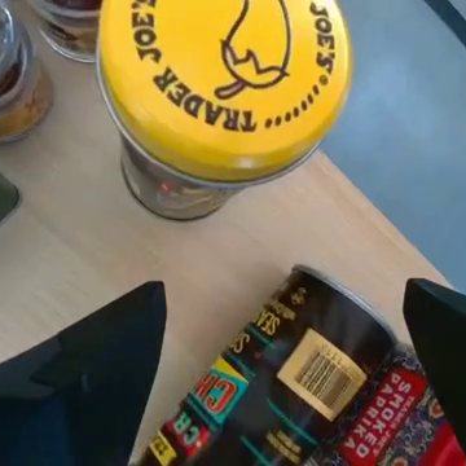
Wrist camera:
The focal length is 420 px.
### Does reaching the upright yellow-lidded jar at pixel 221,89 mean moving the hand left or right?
left

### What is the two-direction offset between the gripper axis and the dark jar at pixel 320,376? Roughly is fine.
1 centimeter right; 4 centimeters down

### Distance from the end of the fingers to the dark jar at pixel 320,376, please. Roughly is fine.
5 centimeters

